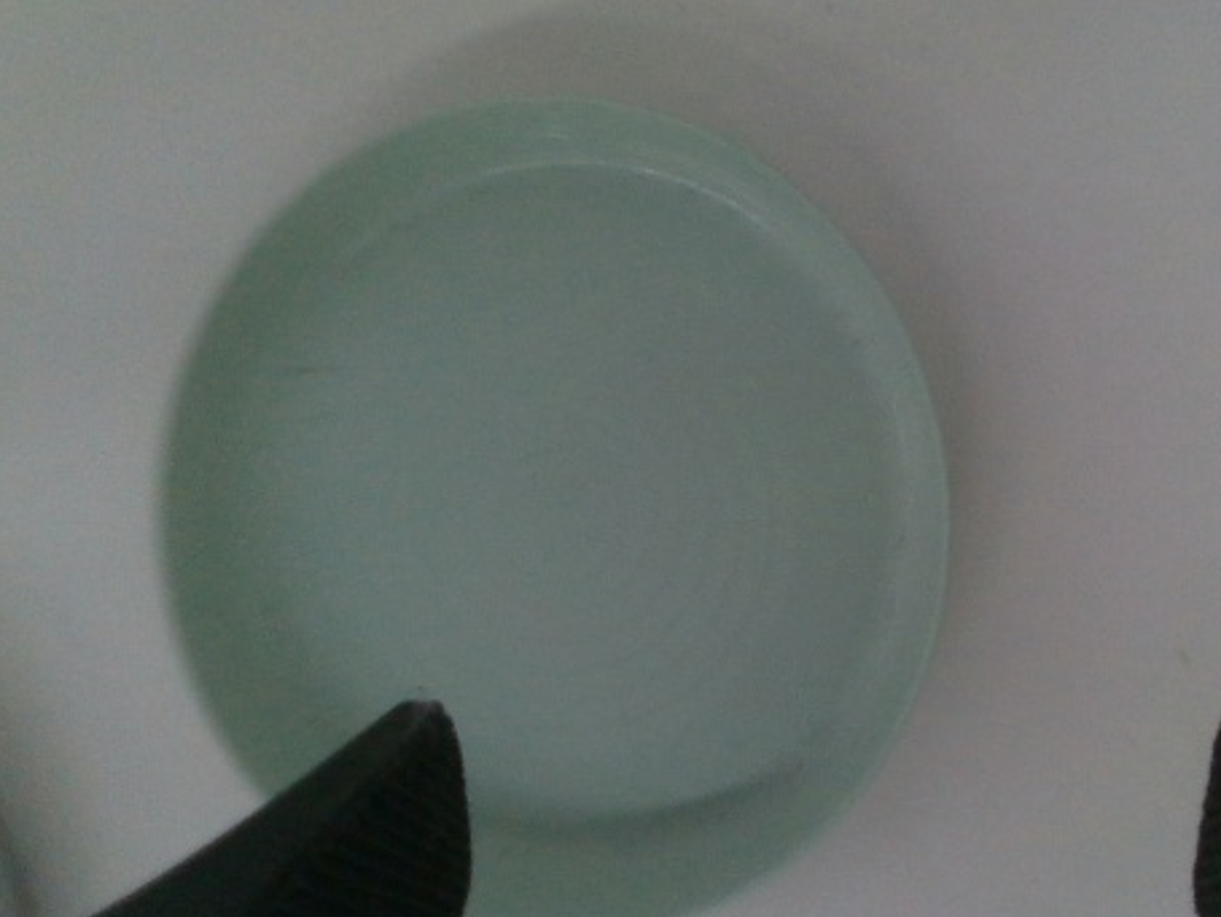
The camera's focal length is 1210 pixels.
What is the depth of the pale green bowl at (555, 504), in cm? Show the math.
True size ≈ 19.9 cm
Edges: (222, 293), (899, 718)
Size in the image = sqrt((899 - 222)^2 + (718 - 293)^2) = 799 px
Distance from the camera = focal length * true size / size in the image = 1210 * 19.9 / 799 = 30.1 cm
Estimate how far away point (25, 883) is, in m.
0.332
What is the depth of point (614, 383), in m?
0.292
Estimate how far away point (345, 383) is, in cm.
30.6
